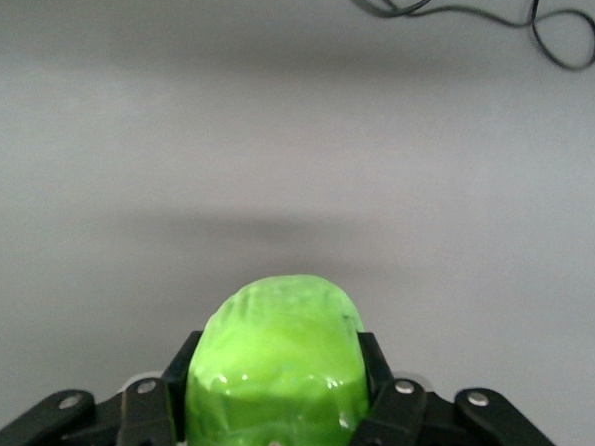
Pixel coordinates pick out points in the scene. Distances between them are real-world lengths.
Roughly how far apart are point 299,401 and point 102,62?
46.0 centimetres

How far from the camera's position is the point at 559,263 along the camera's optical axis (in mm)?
423

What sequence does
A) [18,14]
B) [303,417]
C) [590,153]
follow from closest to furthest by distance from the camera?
1. [303,417]
2. [590,153]
3. [18,14]

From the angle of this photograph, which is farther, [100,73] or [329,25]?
[100,73]

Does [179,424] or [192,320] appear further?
[192,320]

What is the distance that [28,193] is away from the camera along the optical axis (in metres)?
0.480

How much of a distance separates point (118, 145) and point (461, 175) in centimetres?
39.2

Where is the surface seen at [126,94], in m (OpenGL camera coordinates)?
(-0.196, 0.147, -0.440)

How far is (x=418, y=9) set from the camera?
0.387 metres

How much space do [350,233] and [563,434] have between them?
357mm

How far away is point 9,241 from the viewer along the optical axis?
0.496m

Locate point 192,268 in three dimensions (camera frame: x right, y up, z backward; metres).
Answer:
(-0.128, -0.056, -0.475)

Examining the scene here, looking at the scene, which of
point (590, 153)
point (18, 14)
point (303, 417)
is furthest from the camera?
point (18, 14)

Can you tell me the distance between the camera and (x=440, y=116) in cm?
40.6

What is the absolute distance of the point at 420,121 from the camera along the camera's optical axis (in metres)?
0.409

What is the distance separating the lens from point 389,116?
41.1 cm

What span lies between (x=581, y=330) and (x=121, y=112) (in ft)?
1.913

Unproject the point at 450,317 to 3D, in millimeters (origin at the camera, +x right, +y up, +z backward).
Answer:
(179, -110, -450)

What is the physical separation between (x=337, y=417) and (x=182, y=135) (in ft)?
1.295

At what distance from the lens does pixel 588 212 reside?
1.339ft

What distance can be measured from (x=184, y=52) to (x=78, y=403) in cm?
40.1

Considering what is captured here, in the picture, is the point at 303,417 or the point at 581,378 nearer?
the point at 303,417

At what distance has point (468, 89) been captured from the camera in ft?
1.303
